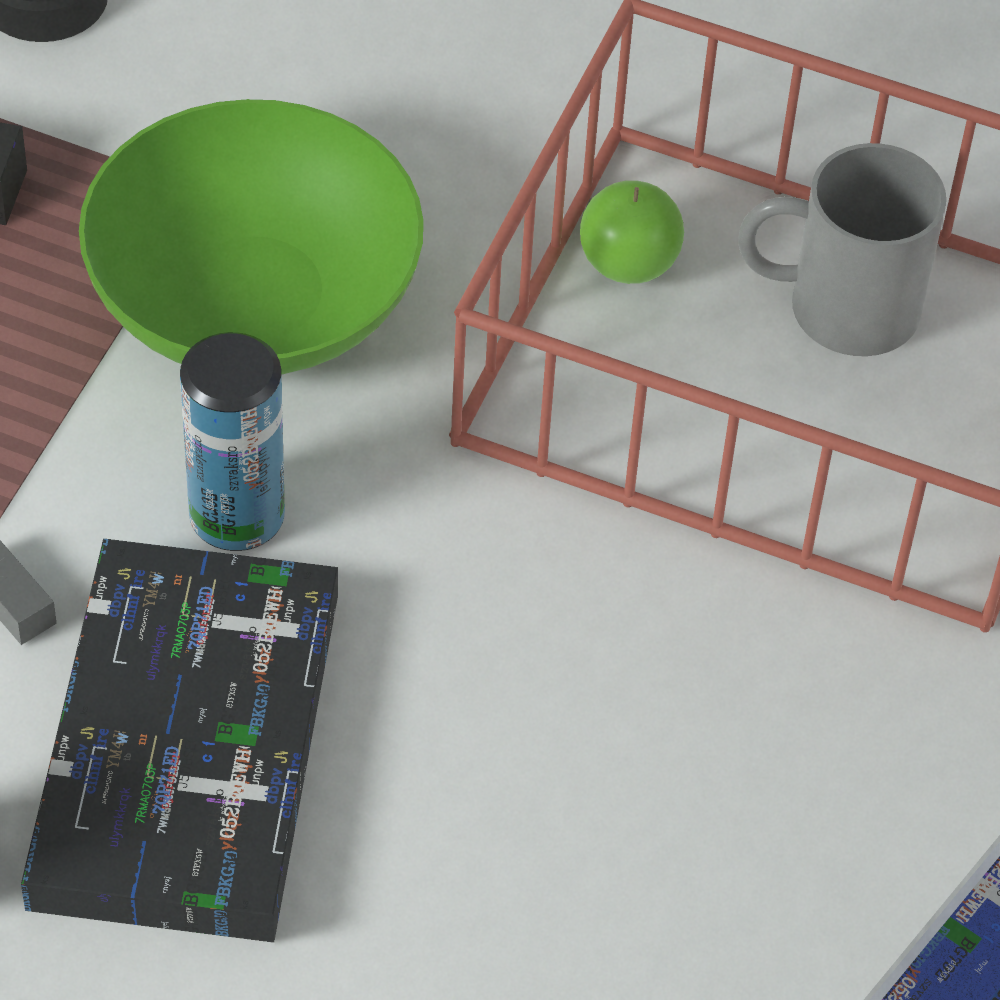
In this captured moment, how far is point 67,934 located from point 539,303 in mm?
488

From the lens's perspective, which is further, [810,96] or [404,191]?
[810,96]

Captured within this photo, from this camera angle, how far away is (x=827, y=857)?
1723mm

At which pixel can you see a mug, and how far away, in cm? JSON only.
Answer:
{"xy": [847, 269], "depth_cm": 186.5}

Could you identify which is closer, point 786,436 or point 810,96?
point 786,436

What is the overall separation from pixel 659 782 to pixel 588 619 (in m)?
0.109

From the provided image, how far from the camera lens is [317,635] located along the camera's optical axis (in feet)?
5.766

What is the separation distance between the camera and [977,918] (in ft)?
8.840

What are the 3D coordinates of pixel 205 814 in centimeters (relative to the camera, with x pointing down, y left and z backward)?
(16.1, 15.1, -169.0)

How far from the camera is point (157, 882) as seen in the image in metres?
1.666

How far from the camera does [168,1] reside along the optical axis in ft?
6.788

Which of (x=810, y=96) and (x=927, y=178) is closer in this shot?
(x=927, y=178)

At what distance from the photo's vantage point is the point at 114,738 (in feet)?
5.626

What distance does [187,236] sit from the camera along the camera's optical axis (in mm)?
1945

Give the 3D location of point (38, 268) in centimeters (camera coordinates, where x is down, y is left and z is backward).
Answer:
(-13.6, 27.0, -193.5)

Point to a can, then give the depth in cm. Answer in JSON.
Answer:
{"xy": [233, 440], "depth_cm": 173.7}

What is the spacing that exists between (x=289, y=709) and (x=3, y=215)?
396mm

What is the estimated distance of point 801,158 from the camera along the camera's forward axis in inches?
79.19

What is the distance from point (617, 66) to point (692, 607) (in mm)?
407
